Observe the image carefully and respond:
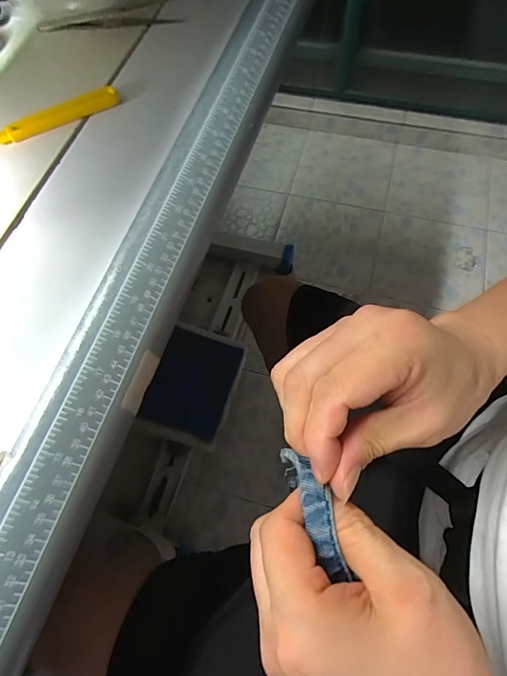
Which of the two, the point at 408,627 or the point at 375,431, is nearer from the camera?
the point at 408,627

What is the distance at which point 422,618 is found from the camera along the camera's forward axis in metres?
0.141

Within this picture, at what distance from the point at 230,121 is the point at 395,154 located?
121.2 centimetres

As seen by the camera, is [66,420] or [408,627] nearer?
[408,627]

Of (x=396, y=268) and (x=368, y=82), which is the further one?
(x=368, y=82)

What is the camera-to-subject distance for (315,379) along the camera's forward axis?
184mm

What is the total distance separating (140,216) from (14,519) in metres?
0.194

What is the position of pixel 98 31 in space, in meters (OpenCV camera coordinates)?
(-0.139, -0.274, 0.349)

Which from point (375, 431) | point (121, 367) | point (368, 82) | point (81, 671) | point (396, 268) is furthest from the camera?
point (368, 82)

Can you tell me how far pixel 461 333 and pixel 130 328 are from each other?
201 mm

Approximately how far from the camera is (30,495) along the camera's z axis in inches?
7.90

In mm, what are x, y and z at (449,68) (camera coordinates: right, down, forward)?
(594, -819, 1186)

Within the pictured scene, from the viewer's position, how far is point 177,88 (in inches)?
12.41

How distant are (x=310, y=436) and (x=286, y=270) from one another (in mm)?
960

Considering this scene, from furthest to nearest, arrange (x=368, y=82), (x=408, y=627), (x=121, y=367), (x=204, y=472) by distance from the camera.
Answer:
(x=368, y=82), (x=204, y=472), (x=121, y=367), (x=408, y=627)

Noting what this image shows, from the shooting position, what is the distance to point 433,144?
131.2 centimetres

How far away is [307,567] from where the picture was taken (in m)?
0.156

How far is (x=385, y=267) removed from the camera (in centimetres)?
114.4

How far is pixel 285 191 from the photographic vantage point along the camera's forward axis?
1.261 meters

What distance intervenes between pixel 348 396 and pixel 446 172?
1365 millimetres

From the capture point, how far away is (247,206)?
4.095 ft

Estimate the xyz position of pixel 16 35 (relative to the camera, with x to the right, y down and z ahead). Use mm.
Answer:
(-211, -268, 346)

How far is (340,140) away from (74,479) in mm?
1407
